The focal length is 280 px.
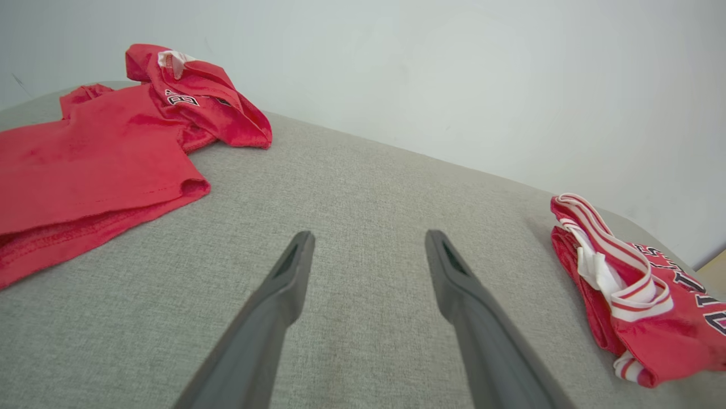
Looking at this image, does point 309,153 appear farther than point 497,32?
No

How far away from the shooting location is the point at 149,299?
15.0 cm

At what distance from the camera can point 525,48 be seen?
0.58 metres

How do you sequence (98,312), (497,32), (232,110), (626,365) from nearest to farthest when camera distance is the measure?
(98,312) < (626,365) < (232,110) < (497,32)

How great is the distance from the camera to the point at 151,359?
133mm

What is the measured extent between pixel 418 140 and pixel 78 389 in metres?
0.68

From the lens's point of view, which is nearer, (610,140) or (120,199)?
(120,199)

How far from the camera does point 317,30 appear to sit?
1.835 ft

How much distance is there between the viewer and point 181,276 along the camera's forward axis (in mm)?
164

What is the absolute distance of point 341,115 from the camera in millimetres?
657

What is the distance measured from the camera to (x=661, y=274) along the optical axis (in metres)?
0.23

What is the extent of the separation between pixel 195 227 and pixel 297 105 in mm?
508

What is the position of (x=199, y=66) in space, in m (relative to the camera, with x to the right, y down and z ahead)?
(-0.168, -0.135, 0.284)

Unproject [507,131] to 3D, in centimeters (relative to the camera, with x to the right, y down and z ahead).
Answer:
(35.6, -15.9, 67.7)

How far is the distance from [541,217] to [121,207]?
417 millimetres

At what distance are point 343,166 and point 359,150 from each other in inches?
2.10

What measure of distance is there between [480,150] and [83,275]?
0.74 meters

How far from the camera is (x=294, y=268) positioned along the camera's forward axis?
0.09 m

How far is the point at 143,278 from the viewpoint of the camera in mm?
157

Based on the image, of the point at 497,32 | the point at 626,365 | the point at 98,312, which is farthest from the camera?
the point at 497,32

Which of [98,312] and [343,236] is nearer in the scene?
[98,312]

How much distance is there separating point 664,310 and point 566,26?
23.61 inches

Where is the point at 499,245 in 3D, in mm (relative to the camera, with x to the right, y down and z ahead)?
(135, 48, 271)
